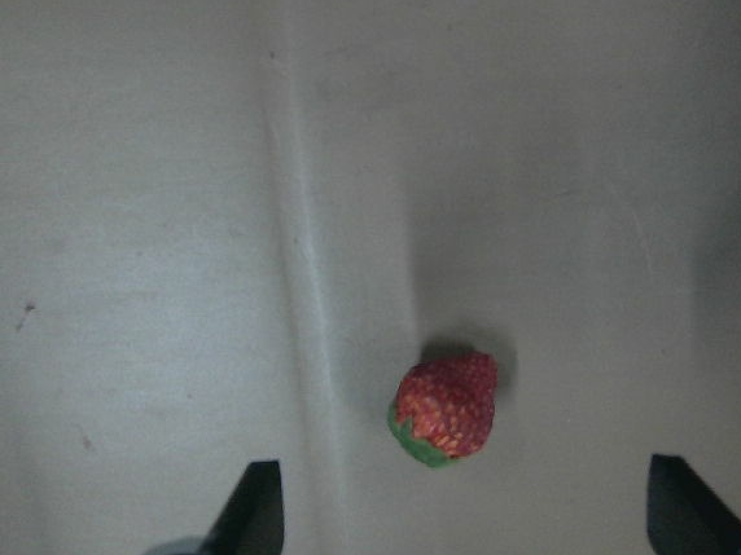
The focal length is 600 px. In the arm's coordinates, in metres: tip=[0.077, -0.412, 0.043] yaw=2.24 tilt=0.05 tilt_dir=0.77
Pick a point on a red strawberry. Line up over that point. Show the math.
Red strawberry: at (442, 412)
Going straight down, the gripper lands at: (458, 451)
Error right in the picture ≈ -0.005 m
Error up in the picture ≈ 0.012 m
Picture right, in the arm's axes = (cos(yaw), sin(yaw)) = (cos(2.24), sin(2.24)) = (-0.620, 0.784)
Picture up, in the arm's axes = (-sin(yaw), cos(yaw)) = (-0.784, -0.620)
Move = error right × picture right + error up × picture up = -0.005 × (-0.620, 0.784) + 0.012 × (-0.784, -0.620) = (-0.006, -0.011) m
Target = tip + move = (0.077, -0.412) + (-0.006, -0.011) = (0.071, -0.423) m
Length of the move = √((-0.006)² + (-0.011)²) = 0.013 m
Lined up before moving (within 0.02 m)? 0.013 < 0.02, so yes
